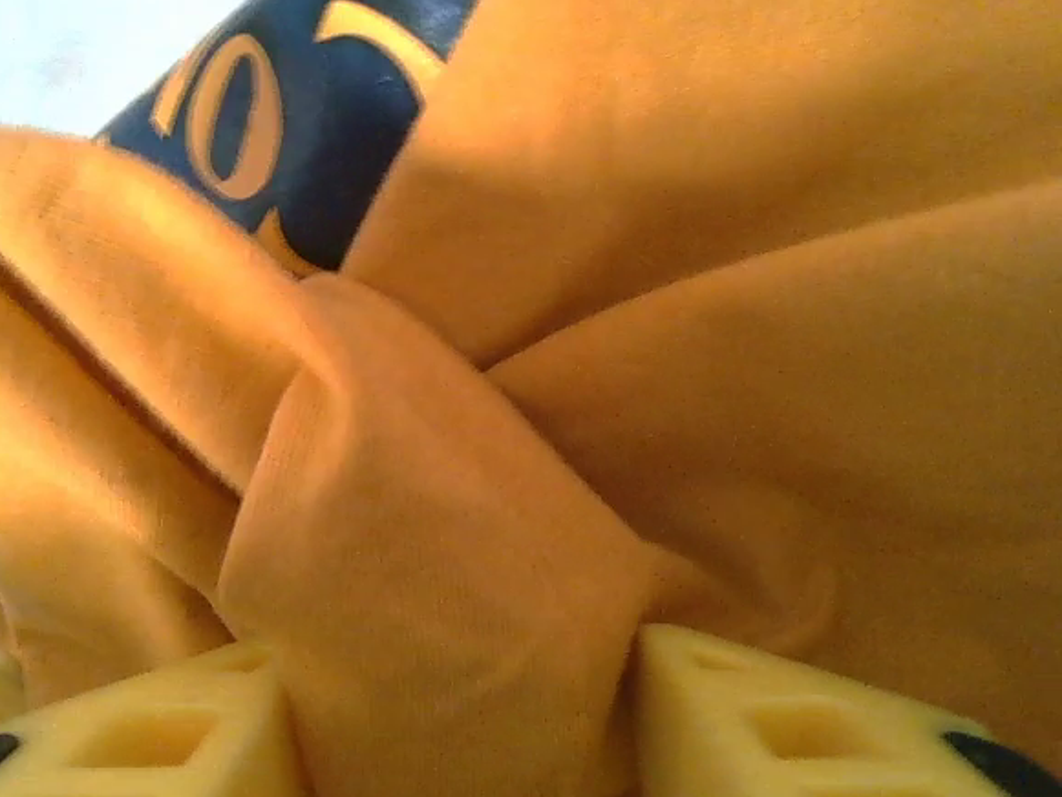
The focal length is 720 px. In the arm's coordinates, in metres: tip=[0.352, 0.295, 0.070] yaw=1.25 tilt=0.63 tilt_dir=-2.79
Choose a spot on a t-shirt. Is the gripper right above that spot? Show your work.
T-shirt: at (441, 545)
Spot straight below the gripper: (482, 659)
Gap right in the picture ~ 0.004 m
Gap up in the picture ~ 0.018 m
Picture right, in the arm's axes = (cos(yaw), sin(yaw)) = (cos(1.25), sin(1.25)) = (0.315, 0.949)
Picture up, in the arm's axes = (-sin(yaw), cos(yaw)) = (-0.949, 0.315)
Move = gap right * picture right + gap up * picture up = 0.004 * (0.315, 0.949) + 0.018 * (-0.949, 0.315) = (-0.016, 0.009) m
Target = tip + move = (0.352, 0.295) + (-0.016, 0.009) = (0.336, 0.304) m
Distance to move = sqrt((-0.016)**2 + 0.009**2) = 0.018 m
Lined up (within 0.02 m)? 0.018 < 0.02, so yes
